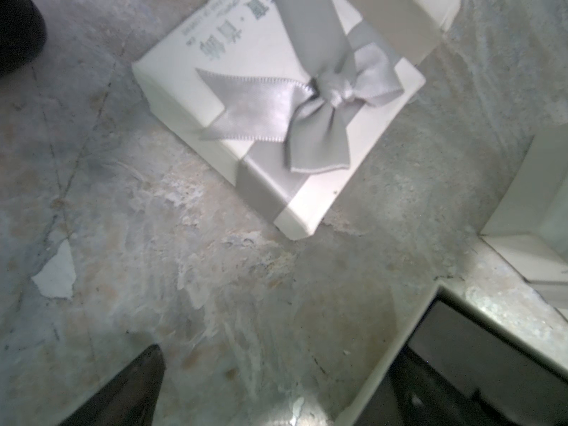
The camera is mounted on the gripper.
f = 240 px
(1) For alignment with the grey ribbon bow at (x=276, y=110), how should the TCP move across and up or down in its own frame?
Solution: left 1 mm / up 82 mm
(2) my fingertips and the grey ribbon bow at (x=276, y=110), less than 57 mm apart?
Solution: no
